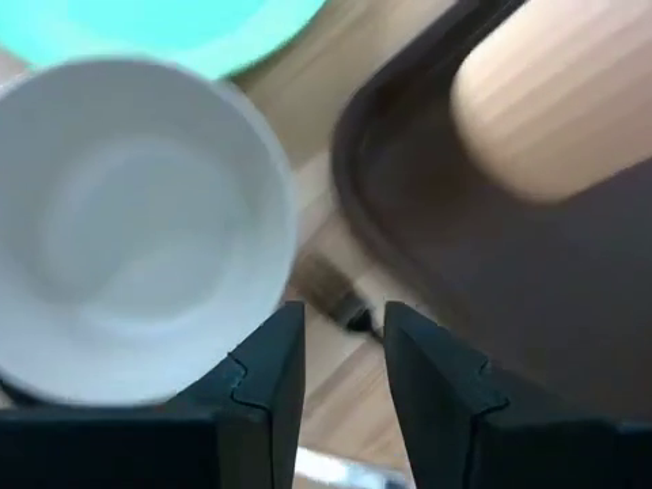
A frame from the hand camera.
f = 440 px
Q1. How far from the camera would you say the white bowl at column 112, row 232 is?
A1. 262 millimetres

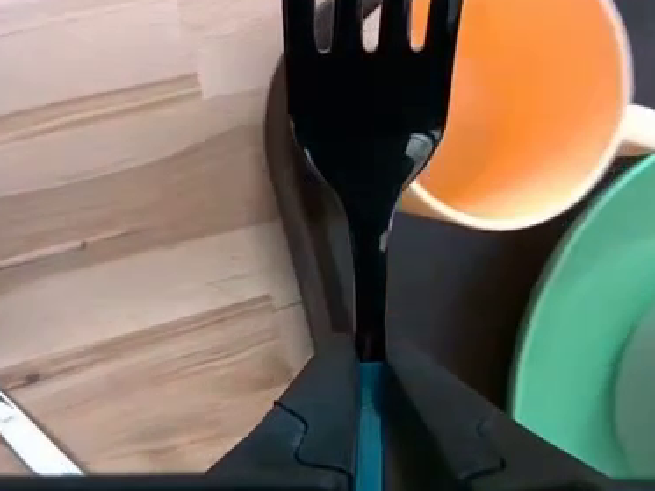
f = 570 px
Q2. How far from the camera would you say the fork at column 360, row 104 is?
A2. 90 millimetres

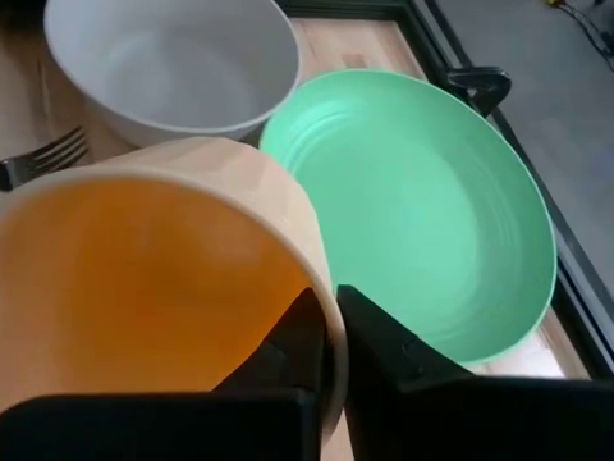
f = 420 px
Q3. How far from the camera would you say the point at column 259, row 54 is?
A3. 333 millimetres

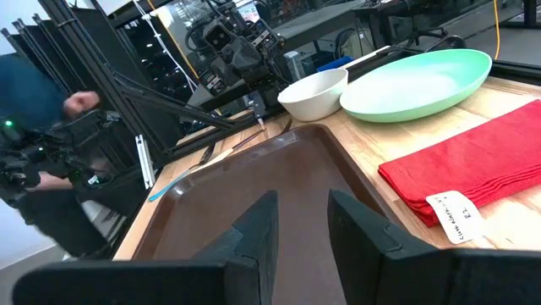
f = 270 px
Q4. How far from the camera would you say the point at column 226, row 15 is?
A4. 576 millimetres

